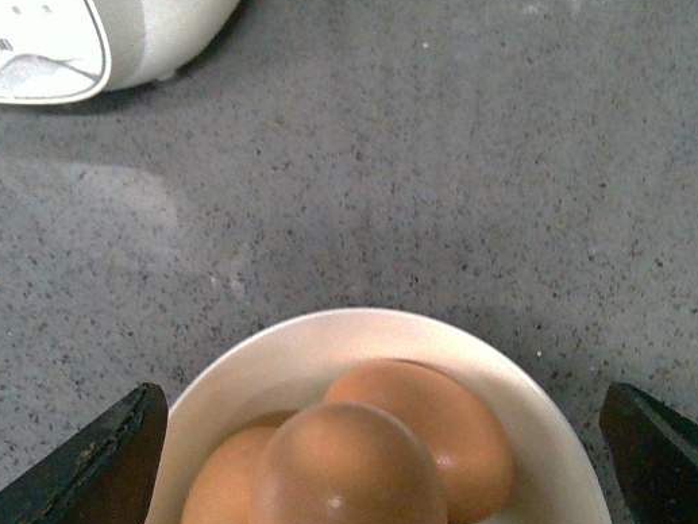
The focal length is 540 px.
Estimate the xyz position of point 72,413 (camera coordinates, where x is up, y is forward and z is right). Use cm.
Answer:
(-5.8, 19.8, -10.5)

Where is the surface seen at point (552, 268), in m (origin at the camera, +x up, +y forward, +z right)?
(-0.002, 0.210, 0.078)

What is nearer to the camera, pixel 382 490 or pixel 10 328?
pixel 382 490

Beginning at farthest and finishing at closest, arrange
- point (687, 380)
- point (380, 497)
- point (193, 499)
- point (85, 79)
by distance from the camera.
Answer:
point (85, 79)
point (687, 380)
point (193, 499)
point (380, 497)

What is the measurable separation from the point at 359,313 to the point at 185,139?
17.4cm

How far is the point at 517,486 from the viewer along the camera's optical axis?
14.1cm

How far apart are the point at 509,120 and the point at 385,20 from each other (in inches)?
4.34

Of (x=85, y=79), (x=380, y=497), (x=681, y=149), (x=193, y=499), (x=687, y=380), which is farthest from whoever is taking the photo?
(x=85, y=79)

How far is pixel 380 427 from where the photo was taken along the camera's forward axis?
0.10 metres

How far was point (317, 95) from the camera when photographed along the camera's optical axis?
28.7cm

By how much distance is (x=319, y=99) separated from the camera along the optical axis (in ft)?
0.94

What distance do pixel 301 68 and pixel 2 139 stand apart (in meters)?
0.18

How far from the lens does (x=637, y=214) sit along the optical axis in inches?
8.66

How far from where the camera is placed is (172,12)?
259mm

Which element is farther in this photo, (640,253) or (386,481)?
(640,253)

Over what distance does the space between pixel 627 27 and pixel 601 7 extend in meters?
0.02

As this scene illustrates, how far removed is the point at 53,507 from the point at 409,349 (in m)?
0.10

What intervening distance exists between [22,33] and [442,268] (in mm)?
216

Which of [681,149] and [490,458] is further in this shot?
[681,149]

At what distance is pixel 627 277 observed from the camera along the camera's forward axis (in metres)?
0.20

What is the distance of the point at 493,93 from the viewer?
0.27m

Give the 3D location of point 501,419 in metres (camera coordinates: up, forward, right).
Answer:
(-0.042, 0.142, 0.040)

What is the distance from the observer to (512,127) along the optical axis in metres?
0.26
